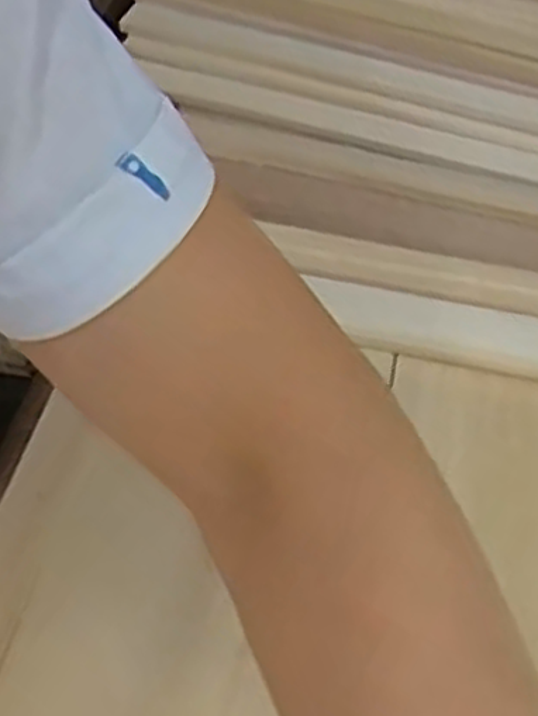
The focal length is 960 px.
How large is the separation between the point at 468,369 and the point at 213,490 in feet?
0.817

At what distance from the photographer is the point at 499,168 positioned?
0.584 metres

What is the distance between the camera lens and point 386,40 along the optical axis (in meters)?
0.628

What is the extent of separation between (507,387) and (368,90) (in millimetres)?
242

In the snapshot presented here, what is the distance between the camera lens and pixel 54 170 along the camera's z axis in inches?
8.42

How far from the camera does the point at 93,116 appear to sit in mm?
223

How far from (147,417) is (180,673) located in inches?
5.80

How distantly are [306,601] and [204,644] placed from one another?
0.438ft

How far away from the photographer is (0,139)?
0.209 meters

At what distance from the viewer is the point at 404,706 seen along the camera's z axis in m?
0.226

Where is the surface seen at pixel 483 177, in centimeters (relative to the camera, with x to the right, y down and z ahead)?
(13.0, -11.0, 57.7)

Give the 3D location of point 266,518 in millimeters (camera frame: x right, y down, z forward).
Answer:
(-1, 39, 239)

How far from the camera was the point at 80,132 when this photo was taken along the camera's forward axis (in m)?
0.218

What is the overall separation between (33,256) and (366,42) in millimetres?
466

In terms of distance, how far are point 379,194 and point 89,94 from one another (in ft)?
1.196

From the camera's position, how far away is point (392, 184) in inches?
22.52

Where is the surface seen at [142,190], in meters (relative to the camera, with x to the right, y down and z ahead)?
(-0.030, -0.040, 0.224)

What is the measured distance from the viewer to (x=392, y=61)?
2.035 ft
